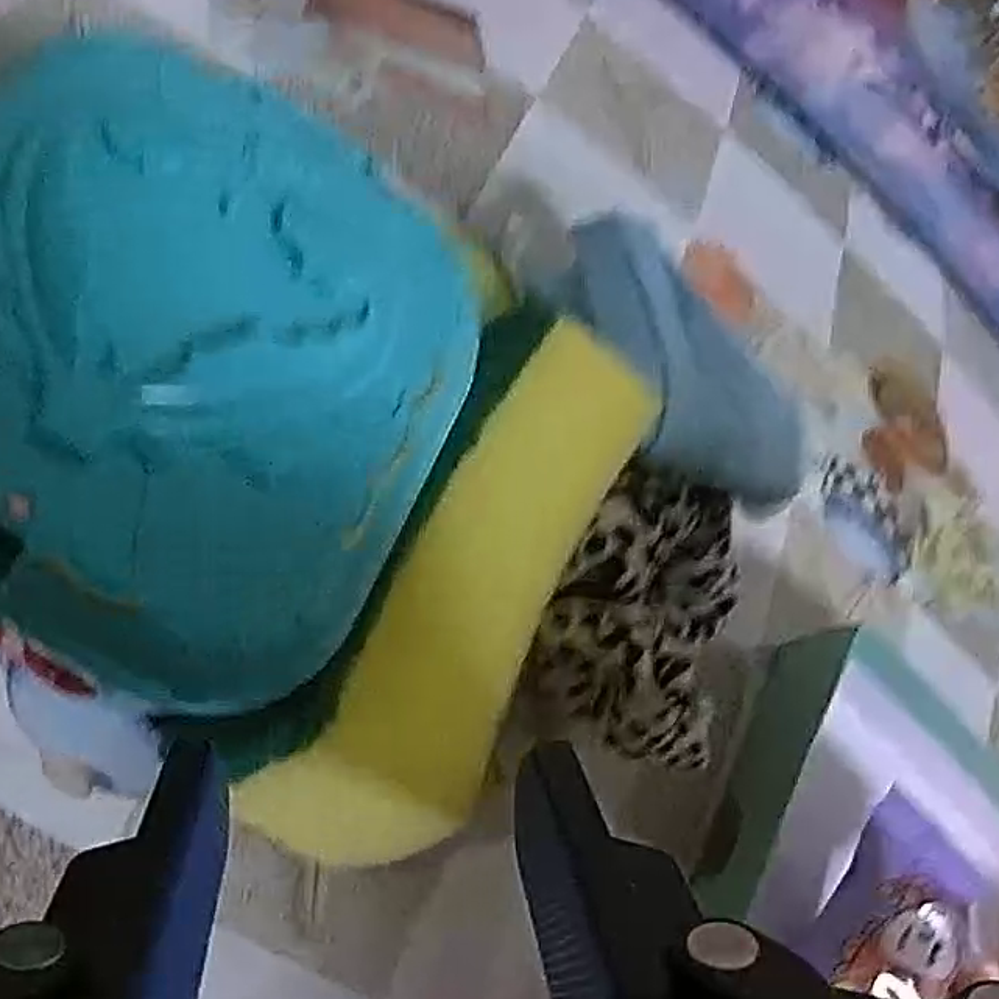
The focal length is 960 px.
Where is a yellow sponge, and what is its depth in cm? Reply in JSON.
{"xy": [387, 778], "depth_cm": 12.3}
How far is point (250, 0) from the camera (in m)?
0.24
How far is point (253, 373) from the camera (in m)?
0.11
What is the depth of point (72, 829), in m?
0.17
